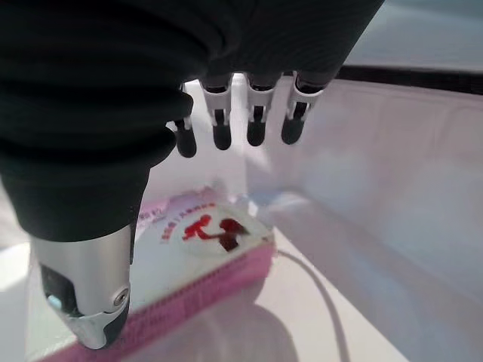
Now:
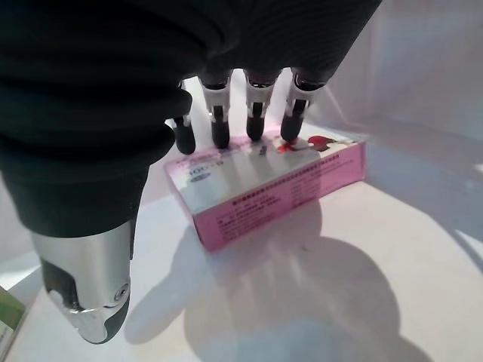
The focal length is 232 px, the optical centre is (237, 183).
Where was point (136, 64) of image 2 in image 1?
on the gripper
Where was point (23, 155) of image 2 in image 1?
on the gripper
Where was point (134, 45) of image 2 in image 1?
on the gripper
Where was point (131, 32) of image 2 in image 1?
on the gripper
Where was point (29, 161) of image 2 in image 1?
on the gripper
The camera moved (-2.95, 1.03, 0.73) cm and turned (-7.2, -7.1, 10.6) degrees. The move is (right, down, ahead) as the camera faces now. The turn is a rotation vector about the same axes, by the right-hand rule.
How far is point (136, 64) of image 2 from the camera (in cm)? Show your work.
Match in image 1: it moves with the camera, so can't triangulate
Depth by eye ≈ 4.8 cm
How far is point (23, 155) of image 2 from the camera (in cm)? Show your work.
Match in image 1: it moves with the camera, so can't triangulate
Depth by eye ≈ 4.6 cm
